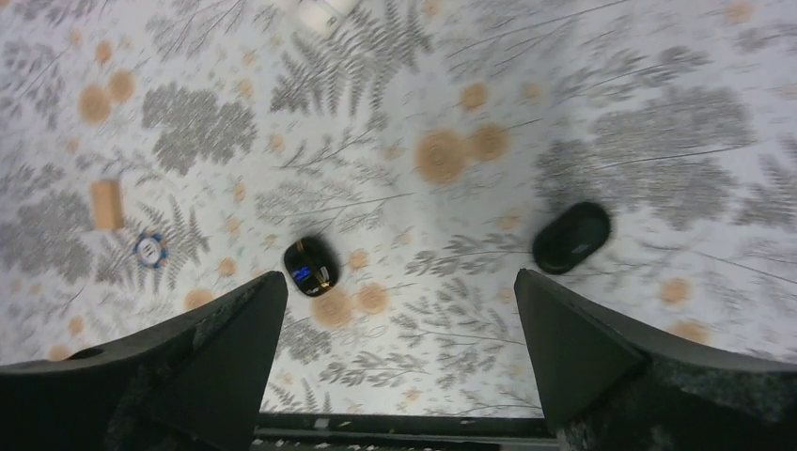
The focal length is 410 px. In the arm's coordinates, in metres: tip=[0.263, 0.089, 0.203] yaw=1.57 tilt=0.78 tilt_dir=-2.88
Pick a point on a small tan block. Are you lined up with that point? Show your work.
Small tan block: at (106, 192)
Spot straight below the gripper: (462, 220)
Gap right in the picture ≈ -0.363 m
Gap up in the picture ≈ 0.023 m
Picture right, in the arm's axes = (cos(yaw), sin(yaw)) = (cos(1.57), sin(1.57)) = (0.001, 1.000)
Picture up, in the arm's axes = (-sin(yaw), cos(yaw)) = (-1.000, 0.001)
Move = gap right × picture right + gap up × picture up = -0.363 × (0.001, 1.000) + 0.023 × (-1.000, 0.001) = (-0.023, -0.363) m
Target = tip + move = (0.263, 0.089) + (-0.023, -0.363) = (0.240, -0.274) m
Distance to move = √((-0.023)² + (-0.363)²) = 0.364 m
Lined up (within 0.02 m)? 0.364 ≥ 0.02, so no
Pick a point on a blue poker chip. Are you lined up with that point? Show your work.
Blue poker chip: at (150, 251)
Spot straight below the gripper: (462, 220)
Gap right in the picture ≈ -0.323 m
Gap up in the picture ≈ -0.039 m
Picture right, in the arm's axes = (cos(yaw), sin(yaw)) = (cos(1.57), sin(1.57)) = (0.001, 1.000)
Picture up, in the arm's axes = (-sin(yaw), cos(yaw)) = (-1.000, 0.001)
Move = gap right × picture right + gap up × picture up = -0.323 × (0.001, 1.000) + (-0.039) × (-1.000, 0.001) = (0.039, -0.323) m
Target = tip + move = (0.263, 0.089) + (0.039, -0.323) = (0.302, -0.234) m
Distance to move = √(0.039² + (-0.323)²) = 0.325 m
Lined up (within 0.02 m)? 0.325 ≥ 0.02, so no
